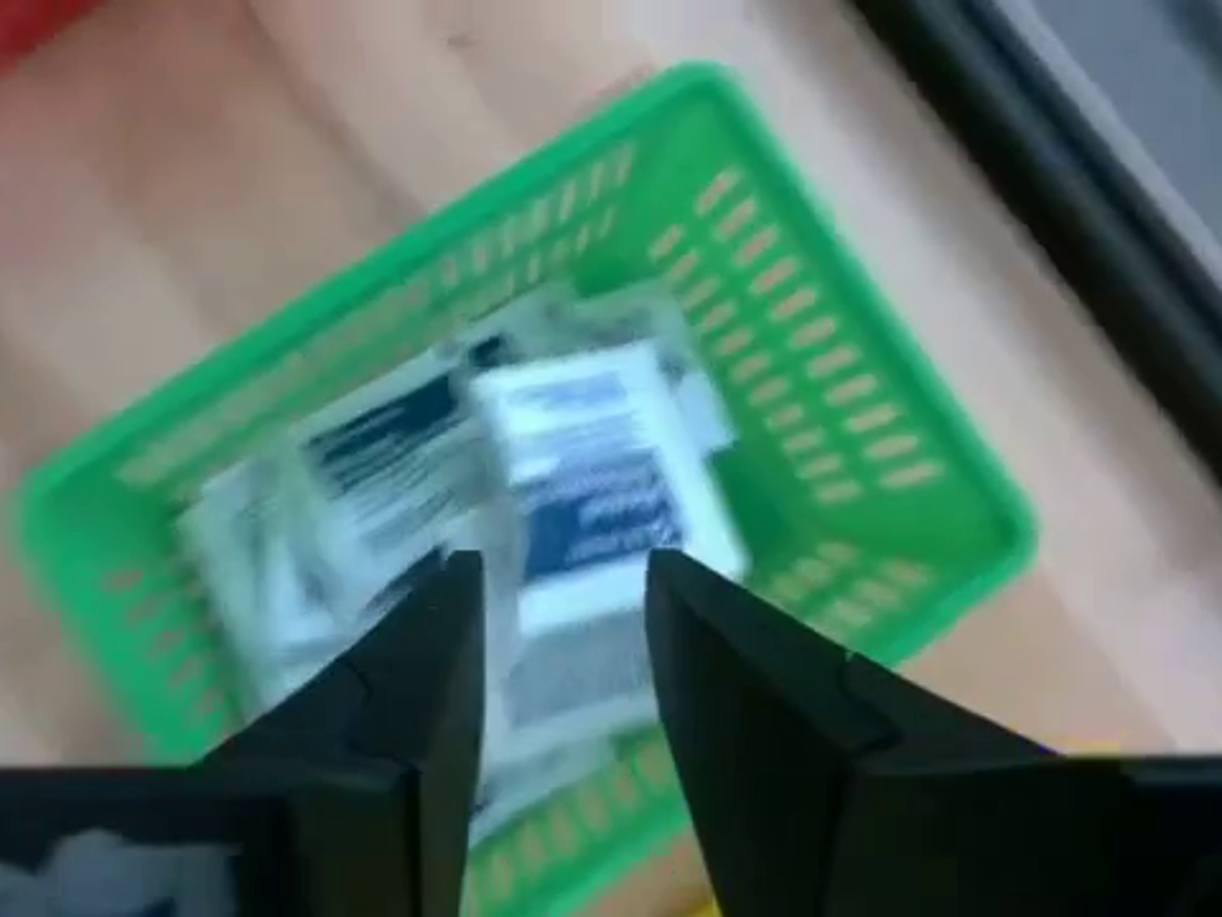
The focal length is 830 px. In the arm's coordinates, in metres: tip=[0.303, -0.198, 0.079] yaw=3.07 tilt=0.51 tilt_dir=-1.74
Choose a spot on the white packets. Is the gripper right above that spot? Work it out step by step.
White packets: pixel (584, 459)
Going straight down, the gripper lands at: (551, 592)
Error right in the picture ≈ 0.007 m
Error up in the picture ≈ 0.026 m
Picture right, in the arm's axes = (cos(yaw), sin(yaw)) = (cos(3.07), sin(3.07)) = (-0.997, 0.072)
Picture up, in the arm's axes = (-sin(yaw), cos(yaw)) = (-0.072, -0.997)
Move = error right × picture right + error up × picture up = 0.007 × (-0.997, 0.072) + 0.026 × (-0.072, -0.997) = (-0.009, -0.025) m
Goal = tip + move = (0.303, -0.198) + (-0.009, -0.025) = (0.294, -0.223) m
Length of the move = √((-0.009)² + (-0.025)²) = 0.027 m
Lined up (within 0.02 m)? 0.027 ≥ 0.02, so no
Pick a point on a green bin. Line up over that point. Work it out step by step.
Green bin: pixel (892, 383)
Going straight down, the gripper lands at: (551, 592)
Error right in the picture ≈ 0.066 m
Error up in the picture ≈ 0.040 m
Picture right, in the arm's axes = (cos(yaw), sin(yaw)) = (cos(3.07), sin(3.07)) = (-0.997, 0.072)
Picture up, in the arm's axes = (-sin(yaw), cos(yaw)) = (-0.072, -0.997)
Move = error right × picture right + error up × picture up = 0.066 × (-0.997, 0.072) + 0.040 × (-0.072, -0.997) = (-0.069, -0.035) m
Goal = tip + move = (0.303, -0.198) + (-0.069, -0.035) = (0.234, -0.233) m
Length of the move = √((-0.069)² + (-0.035)²) = 0.077 m
Already lined up (within 0.02 m)? 0.077 ≥ 0.02, so no
